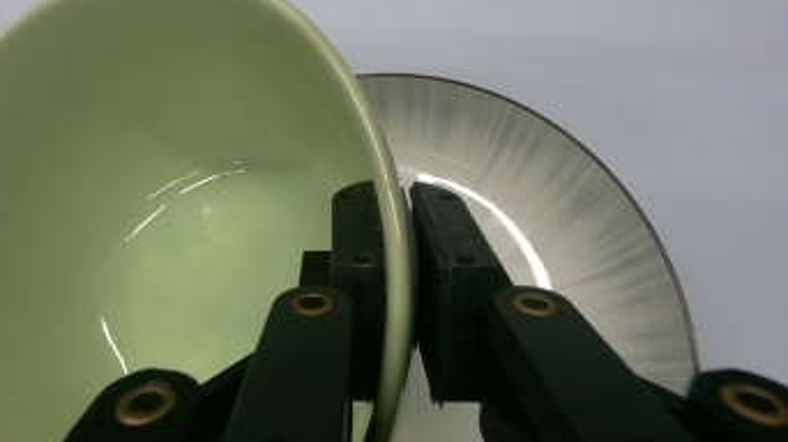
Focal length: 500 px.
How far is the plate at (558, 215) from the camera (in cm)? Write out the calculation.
Actual size ~ 12.2 cm
Edges: (393, 74), (693, 343)
Size in the image = sqrt((693 - 393)**2 + (343 - 74)**2) = 403 px
Depth = focal length * actual size / size in the image = 500 * 12.2 / 403 = 15.1 cm
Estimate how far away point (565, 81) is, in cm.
20.1
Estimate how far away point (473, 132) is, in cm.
17.8
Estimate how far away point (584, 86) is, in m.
0.199
